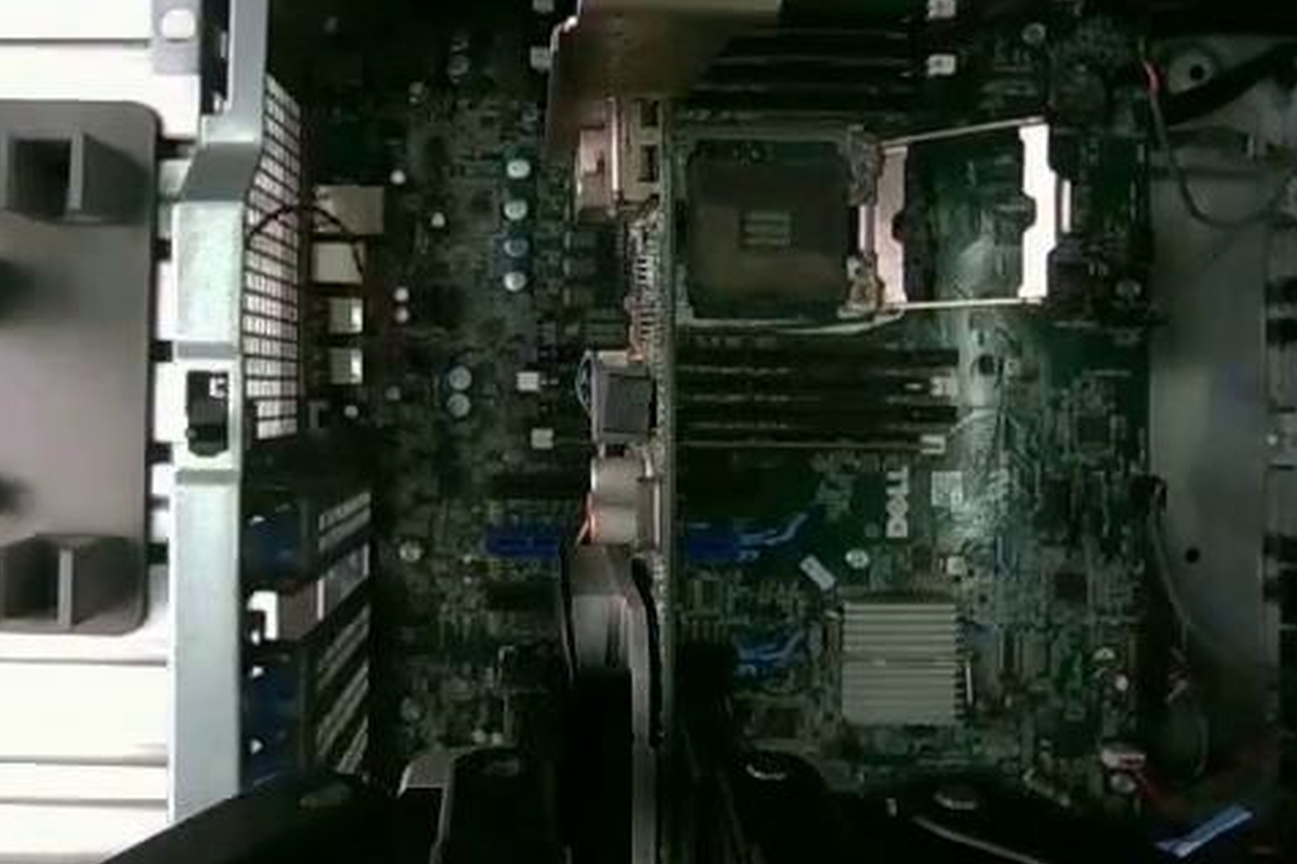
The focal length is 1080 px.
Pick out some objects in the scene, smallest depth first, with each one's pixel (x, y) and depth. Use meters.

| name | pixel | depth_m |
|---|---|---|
| blue plastic part | [268, 543] | 0.284 |
| blue plastic part | [273, 756] | 0.287 |
| blue plastic part | [271, 693] | 0.289 |
| silver heat sink | [900, 658] | 0.390 |
| blue plastic part | [756, 658] | 0.390 |
| blue plastic part | [505, 543] | 0.394 |
| green computer motherboard | [914, 543] | 0.396 |
| blue plastic part | [698, 546] | 0.396 |

